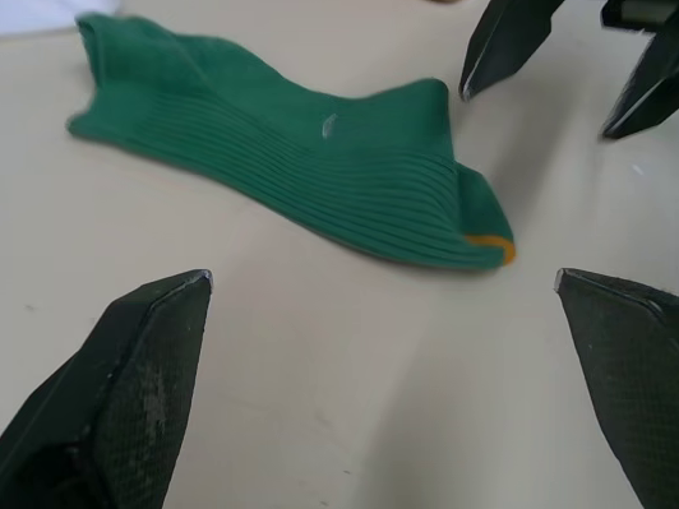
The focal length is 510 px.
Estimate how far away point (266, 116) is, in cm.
22.1
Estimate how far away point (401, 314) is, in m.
0.172
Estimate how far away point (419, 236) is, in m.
0.192
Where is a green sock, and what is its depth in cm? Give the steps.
Pixel: (363, 171)
Edge pixels: (92, 102), (488, 185)
Size in the image = √((488 - 92)² + (185 - 102)²) = 405 px
Actual size ≈ 16.6 cm
Depth = focal length × actual size / size in the image = 510 × 16.6 / 405 = 20.9 cm
